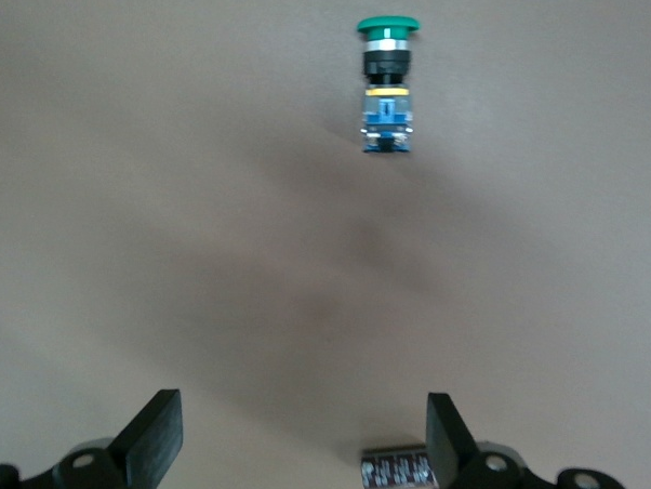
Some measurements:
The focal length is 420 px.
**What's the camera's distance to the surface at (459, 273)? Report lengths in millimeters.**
The surface at (459, 273) sits about 312 mm away.

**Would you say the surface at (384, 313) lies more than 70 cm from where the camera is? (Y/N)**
N.

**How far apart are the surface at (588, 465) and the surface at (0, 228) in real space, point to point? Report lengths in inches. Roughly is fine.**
Just about 21 in.

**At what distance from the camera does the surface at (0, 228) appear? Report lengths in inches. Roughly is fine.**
14 in, roughly.

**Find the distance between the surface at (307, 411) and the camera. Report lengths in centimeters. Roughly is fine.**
It's roughly 37 cm from the lens.

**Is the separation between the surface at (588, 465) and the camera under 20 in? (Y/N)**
Y.

